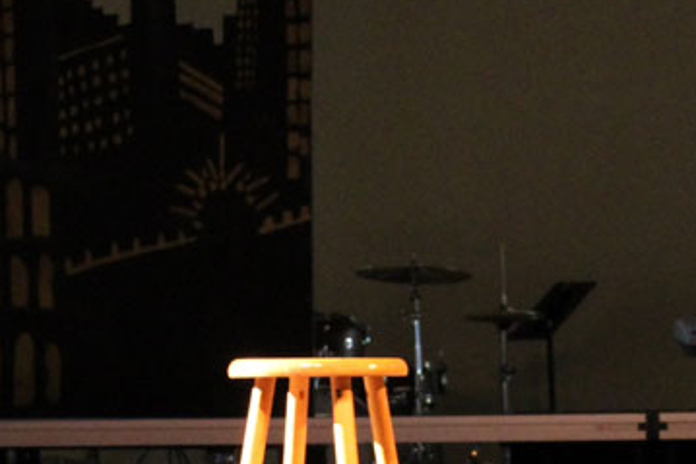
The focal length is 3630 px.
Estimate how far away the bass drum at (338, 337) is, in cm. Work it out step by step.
Edges: (312, 337), (371, 337)
Actual span ~ 22.4 cm
Span in the image = 371 - 312 = 59 px
Distance from the camera = focal length * actual span / span in the image = 3630 * 22.4 / 59 = 1378.2 cm
